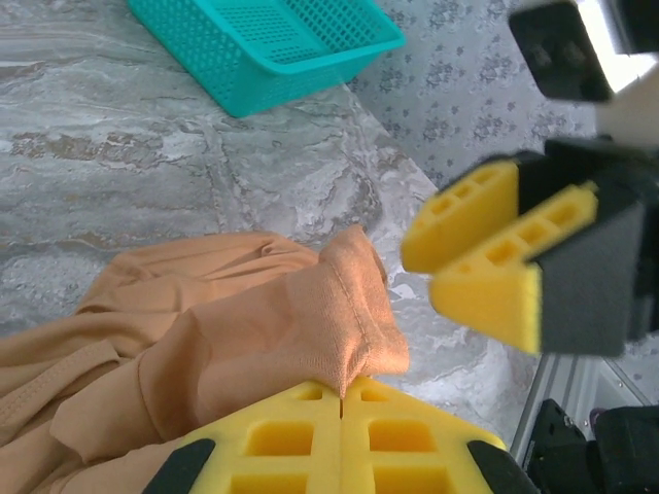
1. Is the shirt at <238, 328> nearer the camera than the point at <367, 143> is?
Yep
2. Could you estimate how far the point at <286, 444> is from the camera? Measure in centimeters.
It's about 7.2 cm away.
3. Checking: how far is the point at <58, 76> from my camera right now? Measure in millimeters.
That's 374 mm.
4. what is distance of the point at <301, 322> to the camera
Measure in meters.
Approximately 0.099 m.
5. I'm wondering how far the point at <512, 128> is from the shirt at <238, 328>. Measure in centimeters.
Straight line: 61.2 cm.
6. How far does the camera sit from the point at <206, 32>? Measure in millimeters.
Looks like 403 mm.
